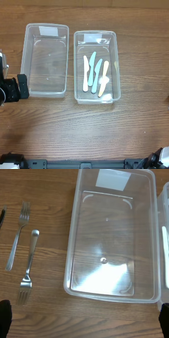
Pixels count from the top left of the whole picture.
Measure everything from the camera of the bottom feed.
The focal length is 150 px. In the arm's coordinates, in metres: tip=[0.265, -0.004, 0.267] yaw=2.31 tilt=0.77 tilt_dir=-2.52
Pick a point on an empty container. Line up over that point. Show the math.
Empty container: at (111, 293)
Where the gripper would land: (72, 303)
Offset right in the picture ~ 0.096 m
Offset up in the picture ~ 0.025 m
Picture right, in the arm's axes = (cos(yaw), sin(yaw)) = (cos(2.31), sin(2.31)) = (-0.674, 0.739)
Picture up, in the arm's axes = (-sin(yaw), cos(yaw)) = (-0.739, -0.674)
Move = offset right * picture right + offset up * picture up = 0.096 * (-0.674, 0.739) + 0.025 * (-0.739, -0.674) = (-0.083, 0.054) m
Target = tip + move = (0.265, -0.004) + (-0.083, 0.054) = (0.182, 0.050) m
Length of the move = sqrt((-0.083)**2 + 0.054**2) = 0.099 m
Lined up already (within 0.02 m)? 0.099 >= 0.02, so no
